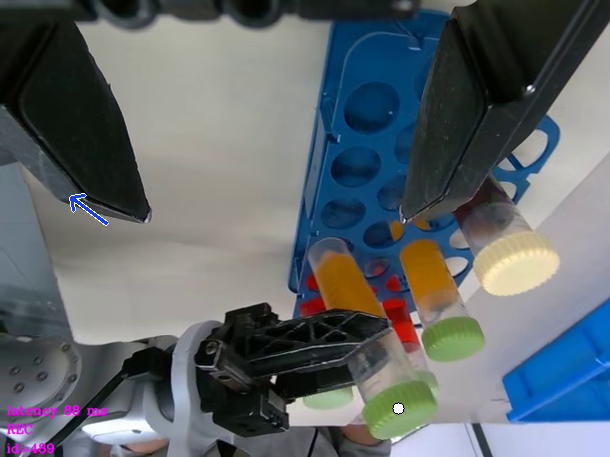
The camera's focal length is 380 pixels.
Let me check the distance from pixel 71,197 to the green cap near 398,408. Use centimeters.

15.3 cm

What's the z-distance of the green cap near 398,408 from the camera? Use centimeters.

16.6 cm

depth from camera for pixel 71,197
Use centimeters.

7.7 cm

